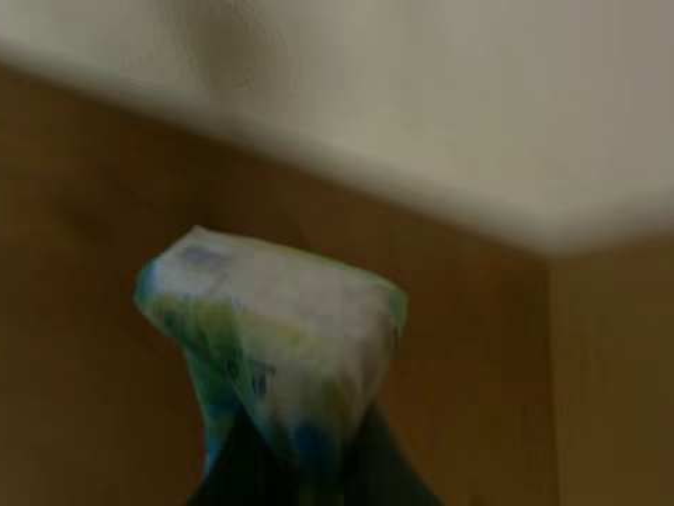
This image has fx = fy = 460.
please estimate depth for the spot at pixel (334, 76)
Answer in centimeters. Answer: 33.7 cm
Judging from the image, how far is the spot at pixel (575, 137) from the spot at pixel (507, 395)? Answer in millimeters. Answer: 296 mm
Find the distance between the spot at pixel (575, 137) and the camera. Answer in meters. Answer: 0.410 m
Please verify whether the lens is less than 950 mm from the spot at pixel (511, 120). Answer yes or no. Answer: Yes
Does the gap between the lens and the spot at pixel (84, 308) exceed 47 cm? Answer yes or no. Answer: No
